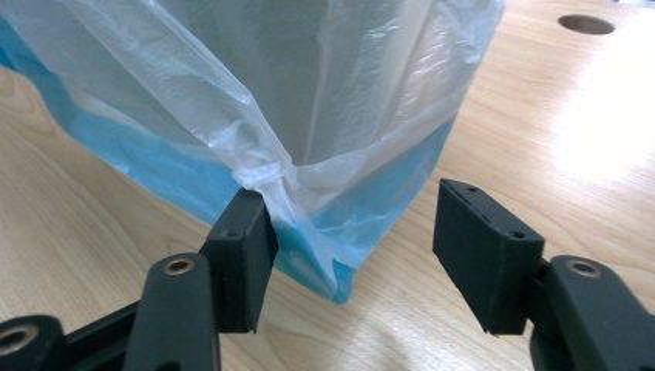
Query: Does the camera see the surface at (x=277, y=206) from a shorter distance than the surface at (x=388, y=251)? True or false?
Result: true
Query: Does the camera see the surface at (x=541, y=283) from a shorter distance than the surface at (x=566, y=163)? True or false?
Result: true
Query: Does the camera see the surface at (x=467, y=291) from a shorter distance than the surface at (x=626, y=40)? True or false?
Result: true
